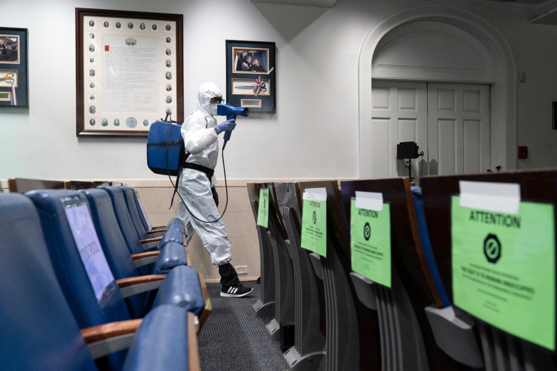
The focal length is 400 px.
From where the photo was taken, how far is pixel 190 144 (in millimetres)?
2891

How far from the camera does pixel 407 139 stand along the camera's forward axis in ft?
14.5

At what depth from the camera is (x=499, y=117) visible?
14.8ft

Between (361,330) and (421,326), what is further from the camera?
(361,330)

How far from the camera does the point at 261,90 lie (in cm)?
386

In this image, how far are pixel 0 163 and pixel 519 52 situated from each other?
5.37 meters

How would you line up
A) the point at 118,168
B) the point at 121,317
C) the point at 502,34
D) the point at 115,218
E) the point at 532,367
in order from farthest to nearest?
1. the point at 502,34
2. the point at 118,168
3. the point at 115,218
4. the point at 121,317
5. the point at 532,367

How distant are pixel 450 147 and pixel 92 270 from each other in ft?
14.5

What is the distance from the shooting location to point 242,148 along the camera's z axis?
3834 millimetres

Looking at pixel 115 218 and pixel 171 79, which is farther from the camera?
pixel 171 79

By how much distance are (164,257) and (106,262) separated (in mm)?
308

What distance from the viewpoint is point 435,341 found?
732mm

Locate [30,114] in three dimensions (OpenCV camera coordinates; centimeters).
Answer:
(-218, -63, 351)

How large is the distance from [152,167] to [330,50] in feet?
7.07

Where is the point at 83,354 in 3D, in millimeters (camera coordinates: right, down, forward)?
(-325, 282, 667)

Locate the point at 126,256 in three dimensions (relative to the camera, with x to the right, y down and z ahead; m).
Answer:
(-0.53, 0.25, 1.39)

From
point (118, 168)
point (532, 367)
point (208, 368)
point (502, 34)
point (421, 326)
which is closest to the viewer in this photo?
point (532, 367)

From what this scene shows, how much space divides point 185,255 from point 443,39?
4.24 m

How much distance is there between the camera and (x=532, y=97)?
451cm

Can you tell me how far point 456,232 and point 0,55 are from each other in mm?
4097

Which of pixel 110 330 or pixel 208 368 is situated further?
pixel 208 368

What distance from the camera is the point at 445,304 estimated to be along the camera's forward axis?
64 cm

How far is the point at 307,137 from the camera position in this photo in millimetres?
3979
